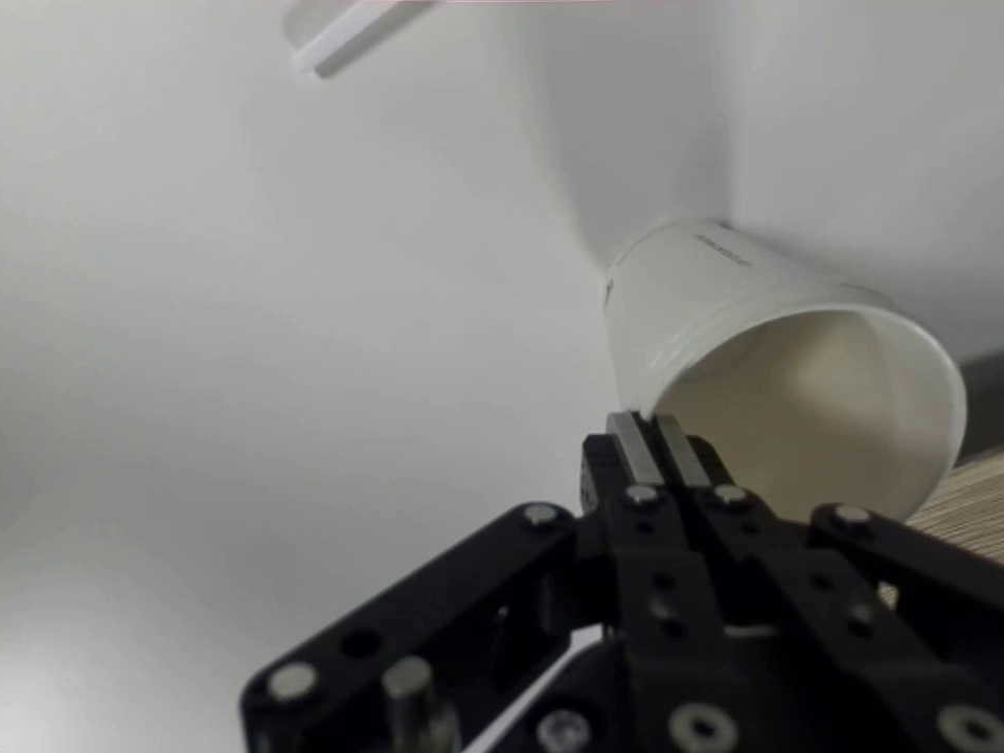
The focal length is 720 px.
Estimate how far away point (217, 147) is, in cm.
24.5
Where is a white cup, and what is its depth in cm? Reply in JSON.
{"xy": [775, 387], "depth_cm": 23.7}
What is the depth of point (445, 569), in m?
0.105
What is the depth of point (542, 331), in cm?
27.9
